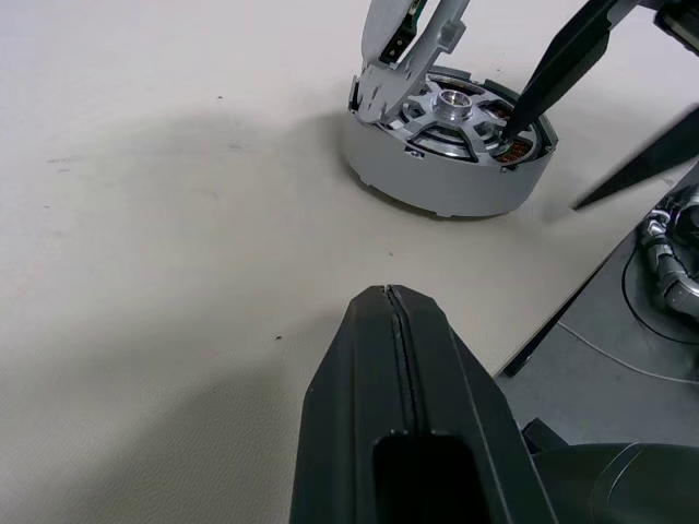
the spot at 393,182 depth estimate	18.4 cm
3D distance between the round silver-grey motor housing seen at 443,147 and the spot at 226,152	9.7 cm
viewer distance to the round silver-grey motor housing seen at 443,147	17.7 cm
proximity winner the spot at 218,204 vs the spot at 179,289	The spot at 179,289
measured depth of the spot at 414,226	18.5 cm
